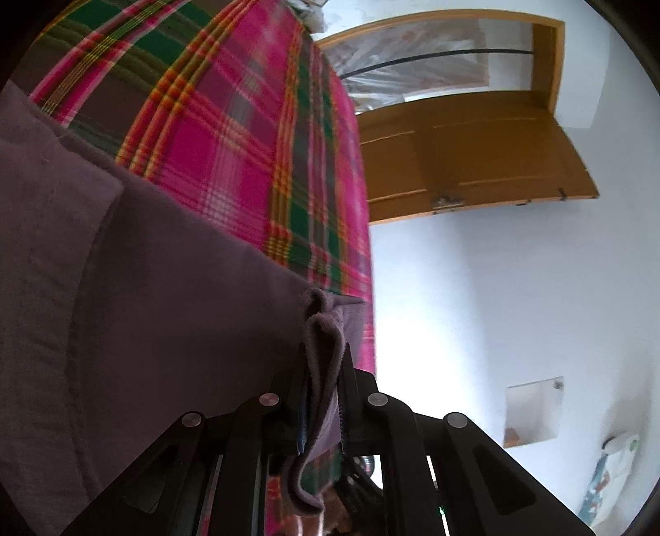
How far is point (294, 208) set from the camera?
0.231 meters

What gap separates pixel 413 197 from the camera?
132.2 centimetres

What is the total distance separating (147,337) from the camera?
0.298ft

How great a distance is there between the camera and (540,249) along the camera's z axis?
1118 millimetres

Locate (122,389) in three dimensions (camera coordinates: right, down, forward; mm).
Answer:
(-90, 46, 77)

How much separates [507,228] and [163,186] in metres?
1.648

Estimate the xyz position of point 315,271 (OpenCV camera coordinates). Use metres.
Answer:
(-0.013, -0.012, 0.252)

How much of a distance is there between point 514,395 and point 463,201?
1.148 meters

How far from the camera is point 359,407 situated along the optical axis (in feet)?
0.259

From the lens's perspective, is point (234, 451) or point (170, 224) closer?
point (234, 451)

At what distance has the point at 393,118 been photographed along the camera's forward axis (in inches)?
60.37

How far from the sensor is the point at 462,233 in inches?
54.53

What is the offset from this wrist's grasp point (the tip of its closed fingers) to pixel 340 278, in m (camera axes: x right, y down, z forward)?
(0.015, -0.042, 0.177)

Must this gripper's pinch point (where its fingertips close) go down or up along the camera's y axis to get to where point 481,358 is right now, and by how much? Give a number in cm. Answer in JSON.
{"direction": "down", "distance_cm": 39.0}

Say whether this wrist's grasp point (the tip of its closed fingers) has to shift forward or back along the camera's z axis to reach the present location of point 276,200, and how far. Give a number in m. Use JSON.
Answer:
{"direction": "forward", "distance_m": 0.075}

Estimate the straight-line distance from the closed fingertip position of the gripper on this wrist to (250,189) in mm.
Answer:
128

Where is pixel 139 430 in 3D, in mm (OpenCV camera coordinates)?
(-86, 66, 77)

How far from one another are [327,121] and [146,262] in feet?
1.179

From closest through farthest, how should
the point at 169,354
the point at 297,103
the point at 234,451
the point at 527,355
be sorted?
the point at 234,451 < the point at 169,354 < the point at 297,103 < the point at 527,355

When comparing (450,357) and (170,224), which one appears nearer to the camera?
(170,224)

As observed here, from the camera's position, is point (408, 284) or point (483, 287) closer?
point (483, 287)

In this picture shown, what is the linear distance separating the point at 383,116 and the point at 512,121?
0.956 metres

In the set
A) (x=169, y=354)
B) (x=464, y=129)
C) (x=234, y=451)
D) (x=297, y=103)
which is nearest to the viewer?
(x=234, y=451)

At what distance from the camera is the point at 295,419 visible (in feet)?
0.243

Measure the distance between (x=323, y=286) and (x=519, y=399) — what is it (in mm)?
1519

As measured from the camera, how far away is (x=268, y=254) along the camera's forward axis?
0.189 m

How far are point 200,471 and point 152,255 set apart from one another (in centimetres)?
8.9
